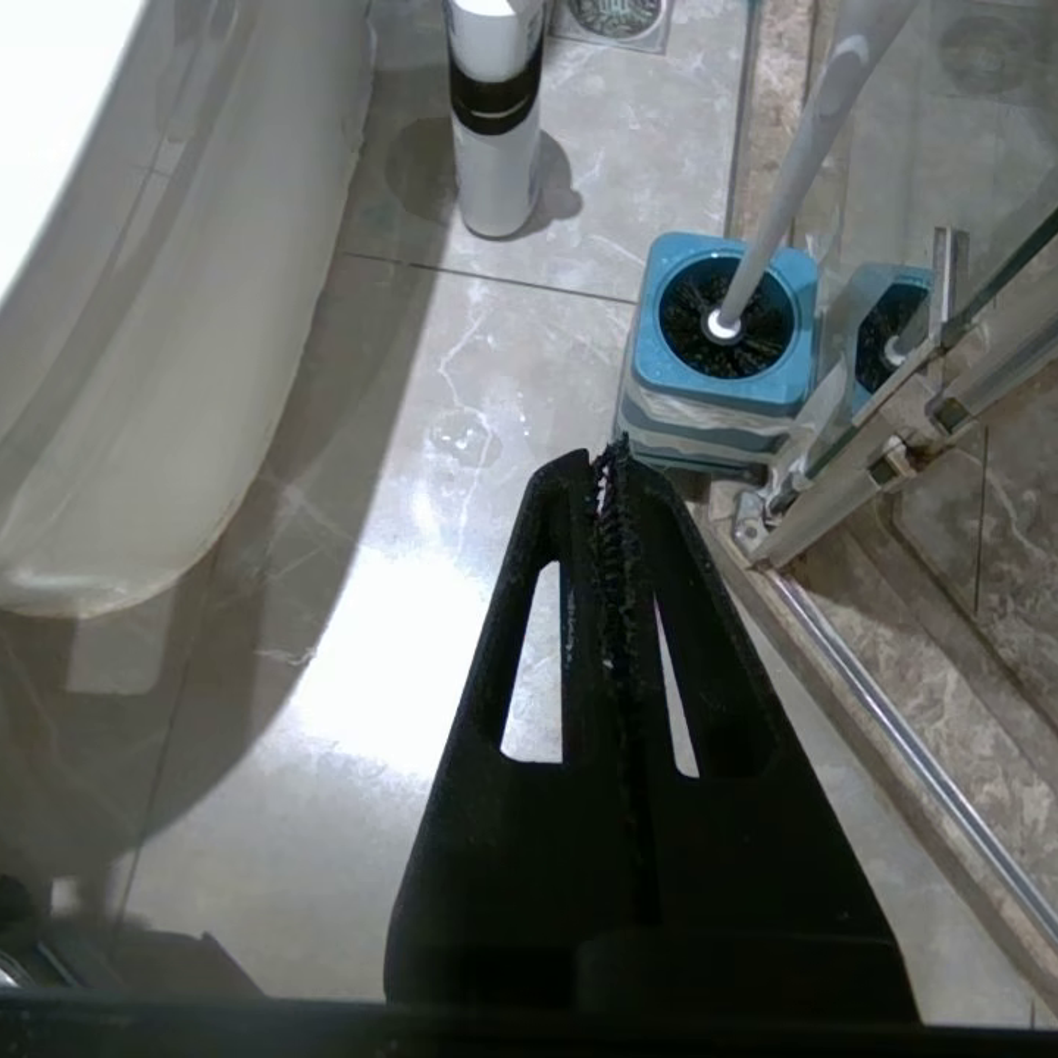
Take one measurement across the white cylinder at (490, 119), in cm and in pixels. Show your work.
Actual size: about 5.4 cm
Opposite edges: (454, 119), (538, 119)
Size in the image = 538 - 454 = 84 px
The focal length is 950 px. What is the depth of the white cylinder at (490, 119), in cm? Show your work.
Distance from the camera = focal length * actual size / size in the image = 950 * 5.4 / 84 = 61.1 cm
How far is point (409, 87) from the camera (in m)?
0.761
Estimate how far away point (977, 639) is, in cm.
60.7
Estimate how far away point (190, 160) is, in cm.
39.1
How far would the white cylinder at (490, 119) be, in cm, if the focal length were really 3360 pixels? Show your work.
Distance from the camera = focal length * actual size / size in the image = 3360 * 5.4 / 84 = 216.0 cm
